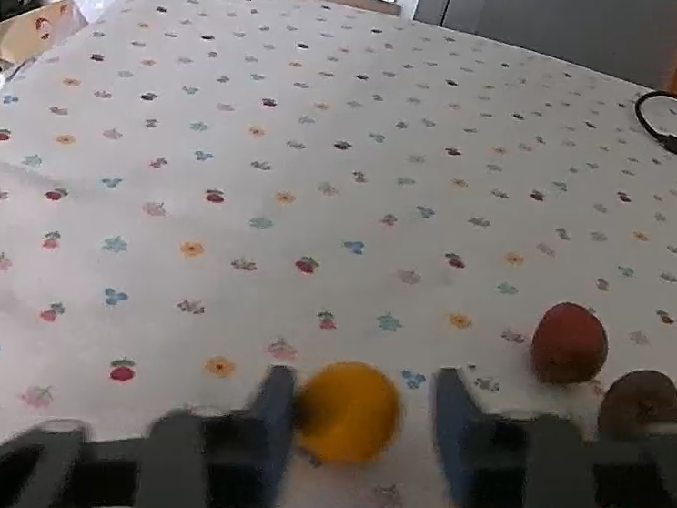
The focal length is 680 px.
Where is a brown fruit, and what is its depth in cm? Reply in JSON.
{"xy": [639, 403], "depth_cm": 17.6}
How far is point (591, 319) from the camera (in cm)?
19.8
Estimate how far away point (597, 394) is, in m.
0.203
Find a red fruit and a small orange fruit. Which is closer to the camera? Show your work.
Red fruit: pixel (568, 343), depth ≈ 19.4 cm
Small orange fruit: pixel (349, 411), depth ≈ 13.4 cm
Compare the depths: 13.4 < 19.4
Answer: small orange fruit
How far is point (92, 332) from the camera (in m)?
0.171
